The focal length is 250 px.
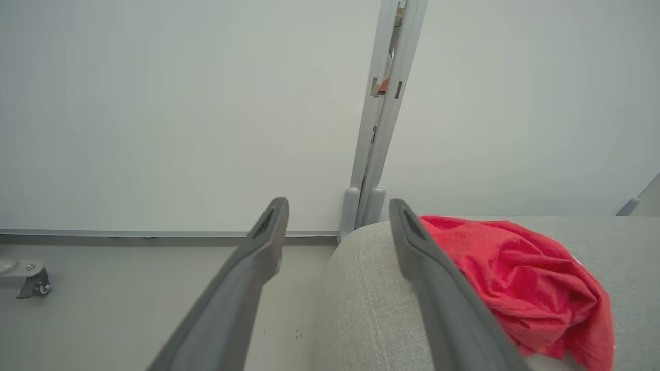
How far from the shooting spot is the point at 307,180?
24.48 inches

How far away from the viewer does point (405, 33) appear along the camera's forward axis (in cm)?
47.6

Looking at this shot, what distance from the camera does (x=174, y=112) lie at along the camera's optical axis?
496 mm

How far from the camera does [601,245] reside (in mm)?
361

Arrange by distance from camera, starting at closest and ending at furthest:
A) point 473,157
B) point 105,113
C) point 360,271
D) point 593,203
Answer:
point 360,271 → point 105,113 → point 473,157 → point 593,203

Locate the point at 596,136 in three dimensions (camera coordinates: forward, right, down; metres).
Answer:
(0.646, 0.716, -0.127)

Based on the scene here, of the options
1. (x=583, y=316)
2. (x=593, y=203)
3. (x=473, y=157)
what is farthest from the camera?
(x=593, y=203)

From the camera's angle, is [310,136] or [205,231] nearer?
[310,136]

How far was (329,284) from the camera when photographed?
0.38 metres

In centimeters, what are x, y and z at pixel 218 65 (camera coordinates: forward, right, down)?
(46.2, -20.5, -21.9)

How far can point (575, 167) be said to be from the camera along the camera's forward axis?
0.70 metres

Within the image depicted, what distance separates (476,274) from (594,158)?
2.616 feet

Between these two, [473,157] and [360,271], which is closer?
[360,271]

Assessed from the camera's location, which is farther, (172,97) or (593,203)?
(593,203)

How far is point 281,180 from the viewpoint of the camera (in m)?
0.61

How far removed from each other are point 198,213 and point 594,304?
70.4 cm

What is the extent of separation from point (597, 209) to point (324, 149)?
0.96 m

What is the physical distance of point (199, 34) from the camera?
1.412ft

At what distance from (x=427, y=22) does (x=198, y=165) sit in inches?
21.86

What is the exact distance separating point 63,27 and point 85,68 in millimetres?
69

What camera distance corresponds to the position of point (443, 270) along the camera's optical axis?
2.89 inches

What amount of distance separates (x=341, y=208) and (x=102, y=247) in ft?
2.22

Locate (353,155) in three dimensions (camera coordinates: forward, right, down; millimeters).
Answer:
(601, 57, -69)
